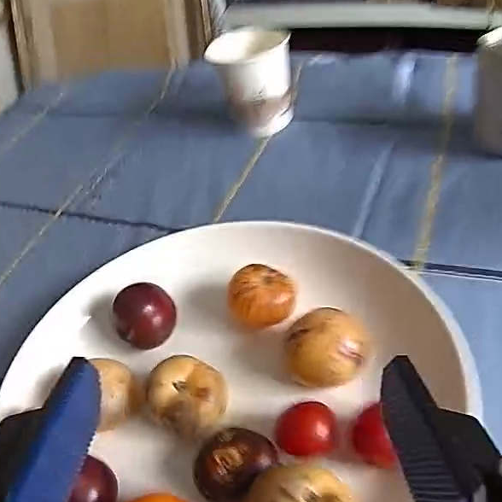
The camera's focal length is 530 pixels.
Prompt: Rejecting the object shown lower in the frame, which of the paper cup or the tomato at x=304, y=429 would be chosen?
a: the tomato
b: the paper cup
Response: b

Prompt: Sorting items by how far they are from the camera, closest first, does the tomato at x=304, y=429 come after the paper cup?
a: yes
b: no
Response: b

